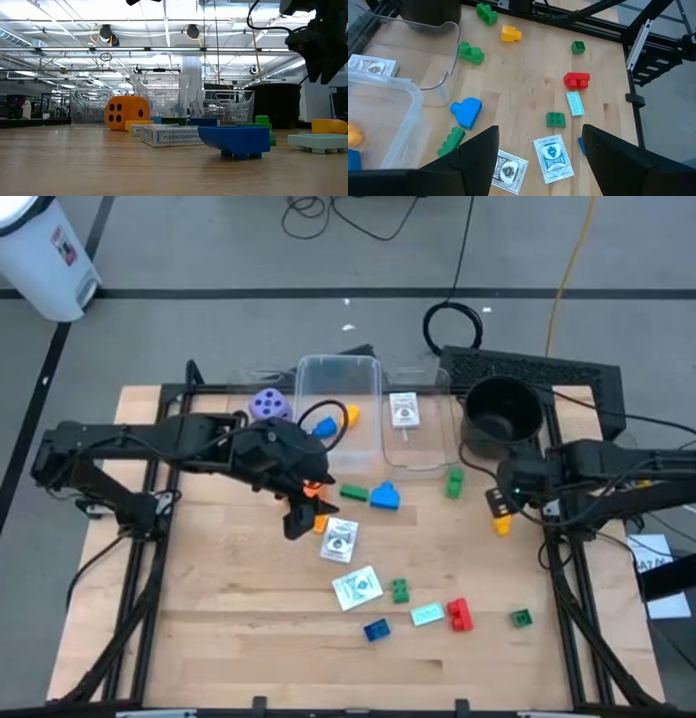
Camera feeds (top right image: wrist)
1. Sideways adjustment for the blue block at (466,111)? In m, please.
0.132 metres left
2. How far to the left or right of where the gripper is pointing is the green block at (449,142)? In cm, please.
15.3 centimetres left
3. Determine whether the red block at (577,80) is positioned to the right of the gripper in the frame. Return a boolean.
true
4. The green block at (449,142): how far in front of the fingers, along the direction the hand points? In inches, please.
roughly 7.7 inches
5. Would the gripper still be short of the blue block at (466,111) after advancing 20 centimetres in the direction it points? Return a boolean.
true
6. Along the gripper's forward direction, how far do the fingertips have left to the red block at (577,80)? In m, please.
roughly 0.365 metres
